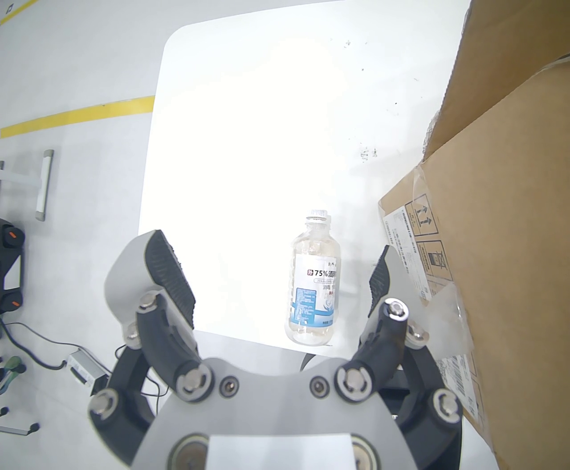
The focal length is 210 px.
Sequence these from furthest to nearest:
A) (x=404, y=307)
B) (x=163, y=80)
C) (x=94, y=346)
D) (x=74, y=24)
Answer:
(x=74, y=24), (x=94, y=346), (x=163, y=80), (x=404, y=307)

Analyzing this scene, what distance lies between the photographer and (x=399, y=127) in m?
0.313

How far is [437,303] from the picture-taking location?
174mm

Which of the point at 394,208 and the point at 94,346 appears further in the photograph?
the point at 94,346

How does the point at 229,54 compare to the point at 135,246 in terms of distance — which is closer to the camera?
the point at 135,246

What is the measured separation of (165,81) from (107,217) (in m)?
1.095

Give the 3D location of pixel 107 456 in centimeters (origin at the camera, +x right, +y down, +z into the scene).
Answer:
(-101.0, 130.9, 110.5)

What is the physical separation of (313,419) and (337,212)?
301mm

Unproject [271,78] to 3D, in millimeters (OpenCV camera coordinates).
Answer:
(-11, -277, 362)

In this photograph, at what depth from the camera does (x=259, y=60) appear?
1.211 feet

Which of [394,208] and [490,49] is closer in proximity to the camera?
[490,49]

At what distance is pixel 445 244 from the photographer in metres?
0.161

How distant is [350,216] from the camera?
324 mm

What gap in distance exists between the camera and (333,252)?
0.921ft

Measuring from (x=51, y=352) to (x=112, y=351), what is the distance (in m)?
0.534

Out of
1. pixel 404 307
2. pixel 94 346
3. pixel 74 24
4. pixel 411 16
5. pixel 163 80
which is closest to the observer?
pixel 404 307

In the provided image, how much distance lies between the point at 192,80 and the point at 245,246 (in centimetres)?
34.1

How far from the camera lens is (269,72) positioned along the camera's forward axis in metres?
0.363

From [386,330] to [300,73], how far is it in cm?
41.6

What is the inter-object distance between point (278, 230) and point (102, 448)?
5.962 ft

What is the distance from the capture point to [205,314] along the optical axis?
1.207 ft

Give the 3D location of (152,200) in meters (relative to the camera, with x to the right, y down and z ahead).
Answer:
(-0.239, -0.069, 0.402)

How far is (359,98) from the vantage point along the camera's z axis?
32.8cm
